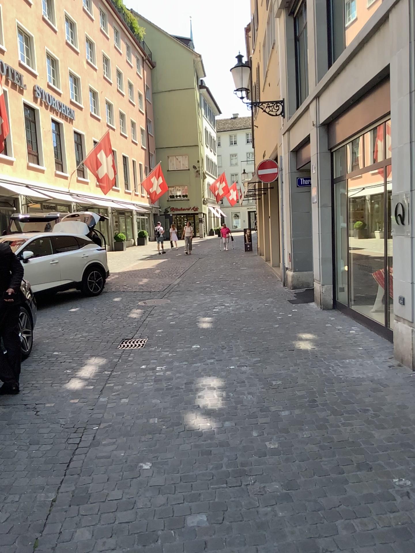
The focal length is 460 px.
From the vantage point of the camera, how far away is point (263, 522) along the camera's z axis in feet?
7.99

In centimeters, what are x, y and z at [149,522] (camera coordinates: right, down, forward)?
(-32, 135, 251)

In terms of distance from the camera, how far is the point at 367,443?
3180mm

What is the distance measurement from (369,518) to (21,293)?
13.0 feet

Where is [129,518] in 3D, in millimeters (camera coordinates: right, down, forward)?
(-436, 1351, 2555)

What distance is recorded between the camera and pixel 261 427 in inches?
140

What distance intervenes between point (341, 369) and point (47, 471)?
116 inches

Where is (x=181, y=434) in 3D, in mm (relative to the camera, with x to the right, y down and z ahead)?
(-206, 1224, 3537)

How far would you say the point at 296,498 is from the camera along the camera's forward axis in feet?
8.56

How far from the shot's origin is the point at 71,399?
14.3 feet

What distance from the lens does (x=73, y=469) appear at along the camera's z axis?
312 cm

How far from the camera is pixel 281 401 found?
158 inches

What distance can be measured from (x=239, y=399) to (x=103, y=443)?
127cm

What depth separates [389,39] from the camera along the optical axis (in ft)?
14.9

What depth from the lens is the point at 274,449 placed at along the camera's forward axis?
3.19 meters
